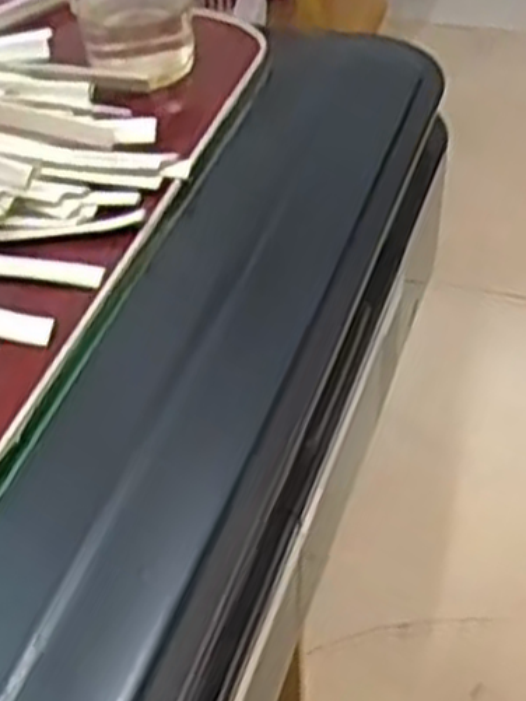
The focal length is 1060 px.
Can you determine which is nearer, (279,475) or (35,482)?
(35,482)

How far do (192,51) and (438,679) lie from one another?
32.74 inches

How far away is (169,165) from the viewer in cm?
43.3

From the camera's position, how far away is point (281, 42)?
52.4cm

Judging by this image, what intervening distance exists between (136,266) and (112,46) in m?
0.135

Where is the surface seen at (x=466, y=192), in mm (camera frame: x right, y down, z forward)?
(357, -275, 1927)

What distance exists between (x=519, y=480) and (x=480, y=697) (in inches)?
10.86

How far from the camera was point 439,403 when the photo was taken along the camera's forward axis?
4.404ft

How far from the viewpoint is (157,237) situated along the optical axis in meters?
0.419

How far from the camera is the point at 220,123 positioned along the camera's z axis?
0.465 m

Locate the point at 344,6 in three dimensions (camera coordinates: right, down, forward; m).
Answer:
(0.133, -0.563, 1.825)

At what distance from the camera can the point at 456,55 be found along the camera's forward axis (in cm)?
192.4

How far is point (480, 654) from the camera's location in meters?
1.153

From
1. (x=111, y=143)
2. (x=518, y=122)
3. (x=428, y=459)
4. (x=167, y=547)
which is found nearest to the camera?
(x=167, y=547)

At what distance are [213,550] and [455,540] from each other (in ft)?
3.084

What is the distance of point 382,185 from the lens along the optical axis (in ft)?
1.593

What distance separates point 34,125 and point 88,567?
0.715 ft

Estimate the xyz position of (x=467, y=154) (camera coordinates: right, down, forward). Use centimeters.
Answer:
(36.0, -34.2, 194.0)

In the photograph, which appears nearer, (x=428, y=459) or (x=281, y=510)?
(x=281, y=510)

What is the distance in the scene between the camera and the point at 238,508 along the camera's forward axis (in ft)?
1.118

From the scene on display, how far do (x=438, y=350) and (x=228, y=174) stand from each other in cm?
98.3

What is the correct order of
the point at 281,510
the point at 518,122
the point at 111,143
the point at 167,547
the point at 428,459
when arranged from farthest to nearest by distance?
the point at 518,122 > the point at 428,459 > the point at 111,143 > the point at 281,510 > the point at 167,547
